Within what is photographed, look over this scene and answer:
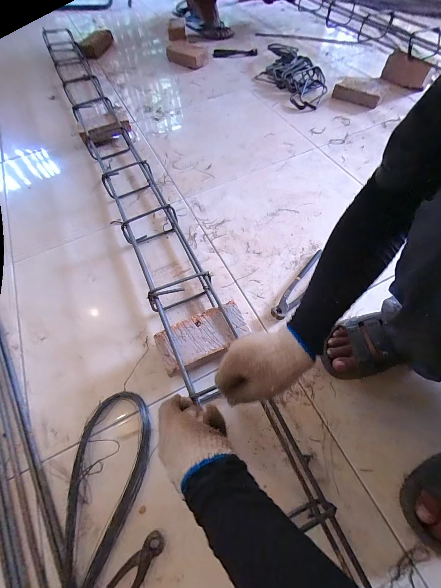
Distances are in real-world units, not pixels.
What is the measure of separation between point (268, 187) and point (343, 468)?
0.72m

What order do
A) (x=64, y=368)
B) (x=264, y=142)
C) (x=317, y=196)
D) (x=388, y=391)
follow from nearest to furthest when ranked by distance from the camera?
(x=388, y=391), (x=64, y=368), (x=317, y=196), (x=264, y=142)

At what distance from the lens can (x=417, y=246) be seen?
322 millimetres

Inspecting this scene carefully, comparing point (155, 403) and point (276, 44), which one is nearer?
point (155, 403)

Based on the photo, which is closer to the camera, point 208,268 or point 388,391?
point 388,391

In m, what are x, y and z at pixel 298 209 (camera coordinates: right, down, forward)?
(0.231, -0.252, 0.698)

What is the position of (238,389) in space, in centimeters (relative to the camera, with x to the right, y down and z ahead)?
(2.4, 12.8, 31.5)

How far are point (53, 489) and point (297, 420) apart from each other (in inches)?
17.31

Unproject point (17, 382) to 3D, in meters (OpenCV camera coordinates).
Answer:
(-0.422, 0.184, 0.490)

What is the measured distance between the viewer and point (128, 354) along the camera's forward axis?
509mm

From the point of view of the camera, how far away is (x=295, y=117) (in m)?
0.92

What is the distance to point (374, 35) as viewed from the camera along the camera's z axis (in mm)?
1002

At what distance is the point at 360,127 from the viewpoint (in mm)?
887

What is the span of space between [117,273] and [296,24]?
1.54m

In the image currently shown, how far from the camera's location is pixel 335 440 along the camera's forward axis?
1.384ft

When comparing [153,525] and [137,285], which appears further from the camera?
[137,285]

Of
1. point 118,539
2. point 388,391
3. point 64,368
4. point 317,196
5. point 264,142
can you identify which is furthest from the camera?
point 264,142

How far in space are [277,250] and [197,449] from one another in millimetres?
501

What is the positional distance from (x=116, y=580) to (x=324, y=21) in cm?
201.0

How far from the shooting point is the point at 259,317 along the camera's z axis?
0.54m

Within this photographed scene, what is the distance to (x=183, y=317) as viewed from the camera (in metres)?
0.55

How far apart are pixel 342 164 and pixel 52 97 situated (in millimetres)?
1269

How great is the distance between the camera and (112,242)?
0.66 metres
